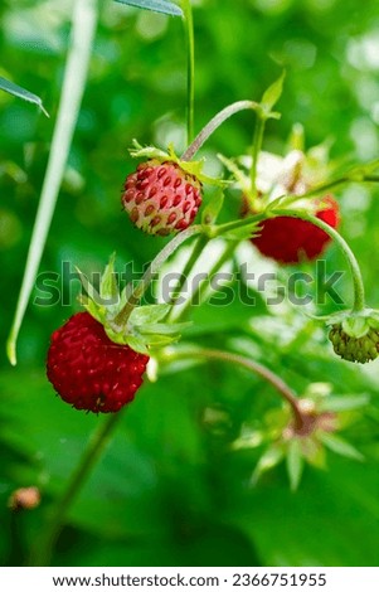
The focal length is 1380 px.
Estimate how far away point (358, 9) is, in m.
0.272
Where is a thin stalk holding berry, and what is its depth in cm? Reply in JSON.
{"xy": [248, 367], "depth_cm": 18.4}
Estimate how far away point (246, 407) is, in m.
0.208
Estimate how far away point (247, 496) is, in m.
0.228
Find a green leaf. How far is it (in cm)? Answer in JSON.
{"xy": [295, 464], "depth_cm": 19.6}
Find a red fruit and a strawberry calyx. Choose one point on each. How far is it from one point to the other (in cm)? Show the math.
Red fruit: at (92, 367), depth ≈ 15.7 cm
Strawberry calyx: at (137, 319), depth ≈ 15.9 cm
Difference in the image plane ≈ 0.7 cm
Depth difference = 15.9 - 15.7 = 0.2 cm
Total distance = sqrt(difference in the image plane^2 + depth difference^2) = sqrt(0.7^2 + 0.2^2) = 0.7 cm
